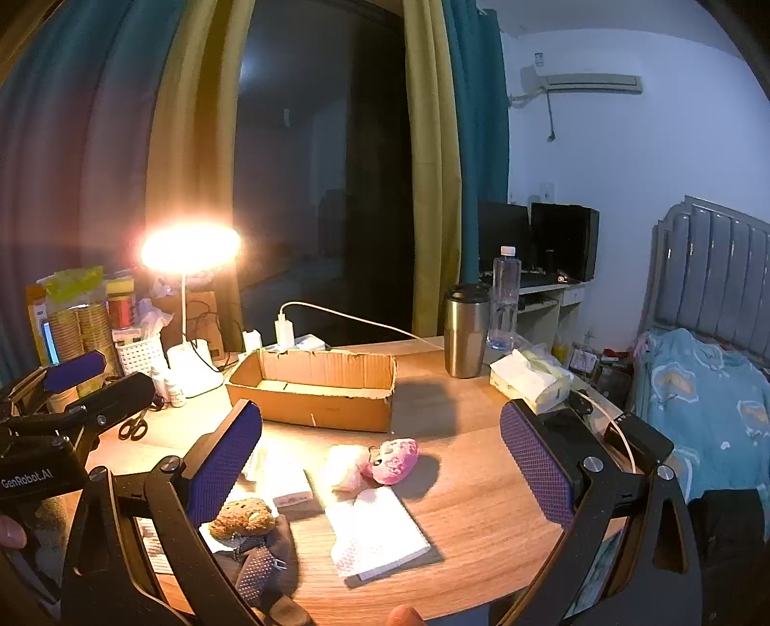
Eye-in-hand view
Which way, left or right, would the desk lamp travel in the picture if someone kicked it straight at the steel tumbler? Right.
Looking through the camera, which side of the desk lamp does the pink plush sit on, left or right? Right.
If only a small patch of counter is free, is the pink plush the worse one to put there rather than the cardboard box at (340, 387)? No.
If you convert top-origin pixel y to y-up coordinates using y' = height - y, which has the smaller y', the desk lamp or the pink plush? The pink plush.
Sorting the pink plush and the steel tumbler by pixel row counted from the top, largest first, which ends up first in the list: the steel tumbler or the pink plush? The pink plush.
